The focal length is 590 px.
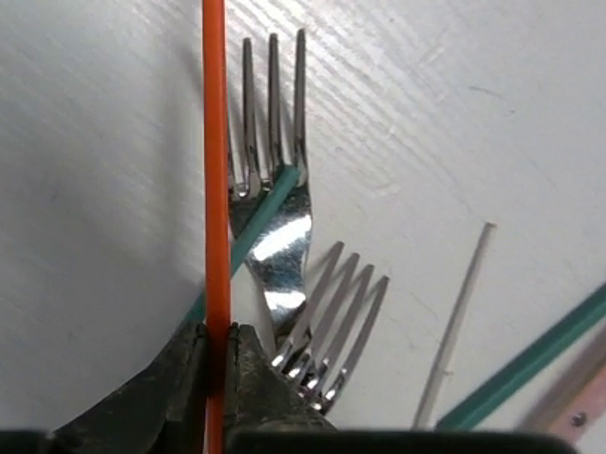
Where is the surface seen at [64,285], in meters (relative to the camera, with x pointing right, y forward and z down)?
(-0.068, 0.159, 0.016)

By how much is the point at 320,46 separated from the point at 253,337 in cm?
8.0

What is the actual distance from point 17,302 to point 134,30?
81mm

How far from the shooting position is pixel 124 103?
151 mm

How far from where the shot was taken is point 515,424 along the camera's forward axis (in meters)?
0.21

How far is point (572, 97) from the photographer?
0.18 meters

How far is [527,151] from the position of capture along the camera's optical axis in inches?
7.22

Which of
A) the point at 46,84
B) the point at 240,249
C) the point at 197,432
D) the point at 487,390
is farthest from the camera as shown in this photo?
the point at 487,390

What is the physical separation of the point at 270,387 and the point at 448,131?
106 millimetres

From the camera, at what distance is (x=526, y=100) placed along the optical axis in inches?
7.04

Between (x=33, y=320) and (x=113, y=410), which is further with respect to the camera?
(x=33, y=320)

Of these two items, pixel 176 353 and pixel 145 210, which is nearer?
pixel 176 353

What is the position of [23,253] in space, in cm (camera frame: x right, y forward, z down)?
(-7.7, 15.4, 0.7)

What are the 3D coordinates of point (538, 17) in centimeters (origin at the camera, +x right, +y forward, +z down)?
(6.4, 17.3, -5.8)

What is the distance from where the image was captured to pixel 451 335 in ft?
0.64

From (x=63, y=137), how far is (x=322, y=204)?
0.242 ft

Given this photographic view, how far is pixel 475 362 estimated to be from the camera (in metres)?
0.20

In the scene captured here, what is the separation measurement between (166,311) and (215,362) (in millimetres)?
40

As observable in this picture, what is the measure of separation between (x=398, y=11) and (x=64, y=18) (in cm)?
8.6

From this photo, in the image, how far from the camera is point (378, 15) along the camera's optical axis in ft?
0.53

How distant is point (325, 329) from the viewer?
183 millimetres

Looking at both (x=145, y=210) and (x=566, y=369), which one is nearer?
(x=145, y=210)

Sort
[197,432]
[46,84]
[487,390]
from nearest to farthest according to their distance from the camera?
[197,432] < [46,84] < [487,390]
